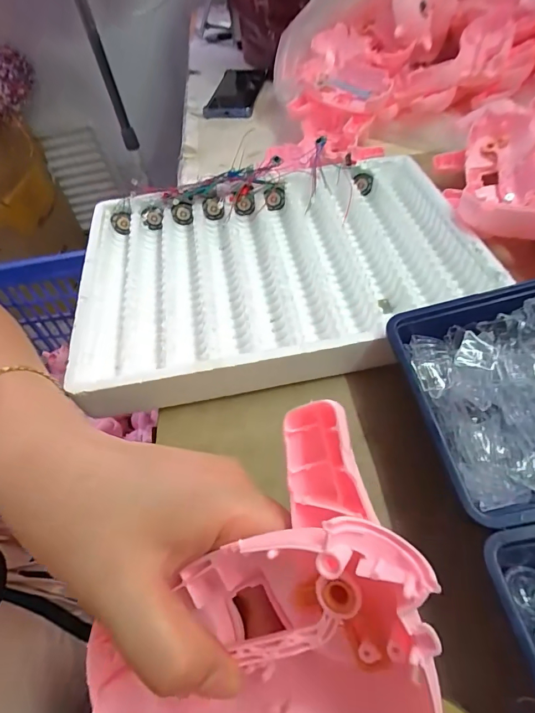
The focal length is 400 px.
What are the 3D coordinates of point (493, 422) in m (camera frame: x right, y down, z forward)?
(0.139, 0.040, 0.246)

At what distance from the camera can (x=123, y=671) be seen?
0.143 metres

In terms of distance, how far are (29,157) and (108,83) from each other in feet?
0.962

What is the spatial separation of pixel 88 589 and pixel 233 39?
1065 mm

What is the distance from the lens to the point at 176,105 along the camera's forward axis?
109.6 centimetres

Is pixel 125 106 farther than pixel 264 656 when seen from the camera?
Yes

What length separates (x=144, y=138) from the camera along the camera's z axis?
1.237 m

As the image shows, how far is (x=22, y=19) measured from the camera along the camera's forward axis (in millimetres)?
1000

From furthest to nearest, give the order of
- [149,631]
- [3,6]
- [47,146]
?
[47,146] > [3,6] > [149,631]

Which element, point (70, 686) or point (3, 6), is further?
point (3, 6)

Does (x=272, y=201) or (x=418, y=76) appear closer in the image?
(x=272, y=201)

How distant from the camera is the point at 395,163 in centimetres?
43.8

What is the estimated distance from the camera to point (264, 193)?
17.13 inches

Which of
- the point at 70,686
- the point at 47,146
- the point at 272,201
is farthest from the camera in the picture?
the point at 47,146

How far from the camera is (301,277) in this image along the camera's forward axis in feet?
1.237

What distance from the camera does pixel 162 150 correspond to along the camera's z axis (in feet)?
4.114

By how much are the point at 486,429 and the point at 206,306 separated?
0.222 metres

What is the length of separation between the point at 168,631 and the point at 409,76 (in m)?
0.695

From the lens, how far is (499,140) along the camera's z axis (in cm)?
42.2

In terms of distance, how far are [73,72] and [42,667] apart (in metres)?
1.354

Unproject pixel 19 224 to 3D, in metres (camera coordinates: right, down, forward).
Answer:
(-0.720, -0.383, 1.162)

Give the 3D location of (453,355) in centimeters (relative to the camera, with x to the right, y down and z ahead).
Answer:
(12.1, -0.1, 26.1)

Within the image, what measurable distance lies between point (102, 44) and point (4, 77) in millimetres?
312
